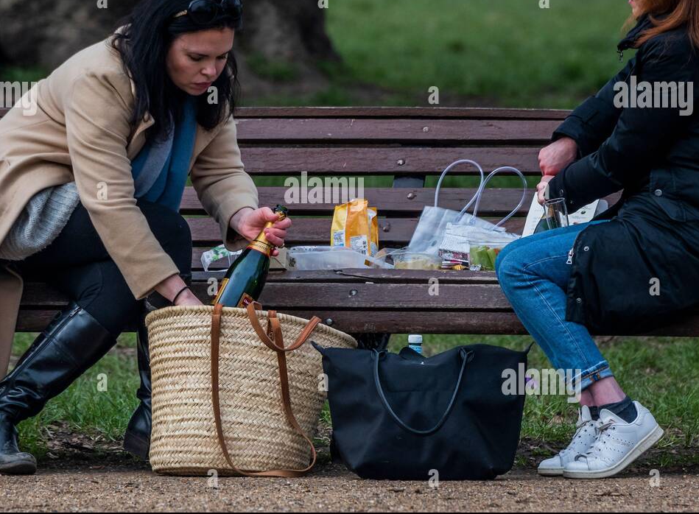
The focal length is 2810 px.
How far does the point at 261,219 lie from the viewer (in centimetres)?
842

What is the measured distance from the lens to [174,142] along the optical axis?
8477 millimetres

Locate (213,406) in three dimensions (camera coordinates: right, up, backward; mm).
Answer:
(-373, -410, -7693)

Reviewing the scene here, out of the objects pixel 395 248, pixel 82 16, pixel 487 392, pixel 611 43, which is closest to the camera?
pixel 487 392

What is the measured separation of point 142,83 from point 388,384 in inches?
45.5

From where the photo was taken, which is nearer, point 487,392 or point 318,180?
point 487,392

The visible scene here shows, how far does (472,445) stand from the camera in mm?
7627

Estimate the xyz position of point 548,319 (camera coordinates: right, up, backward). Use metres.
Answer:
(0.56, -0.18, -7.92)

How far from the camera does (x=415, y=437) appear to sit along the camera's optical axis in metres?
7.62

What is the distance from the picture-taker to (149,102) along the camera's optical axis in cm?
808

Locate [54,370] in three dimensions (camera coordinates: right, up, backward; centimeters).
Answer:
(-85, -33, -805)

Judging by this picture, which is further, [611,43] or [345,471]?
[611,43]

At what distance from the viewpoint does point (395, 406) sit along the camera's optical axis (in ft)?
25.0

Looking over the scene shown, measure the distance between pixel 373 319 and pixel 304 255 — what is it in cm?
97

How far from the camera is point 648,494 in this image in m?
7.31

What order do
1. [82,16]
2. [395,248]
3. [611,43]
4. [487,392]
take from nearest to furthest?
1. [487,392]
2. [395,248]
3. [82,16]
4. [611,43]

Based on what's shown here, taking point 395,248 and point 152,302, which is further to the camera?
point 395,248

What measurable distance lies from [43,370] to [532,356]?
14.9 ft

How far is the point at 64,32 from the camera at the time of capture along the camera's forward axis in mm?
17829

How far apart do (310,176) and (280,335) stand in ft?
11.0

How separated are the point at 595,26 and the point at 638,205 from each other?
23.3 m

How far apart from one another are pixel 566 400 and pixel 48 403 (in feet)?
6.40

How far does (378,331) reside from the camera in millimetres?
8270
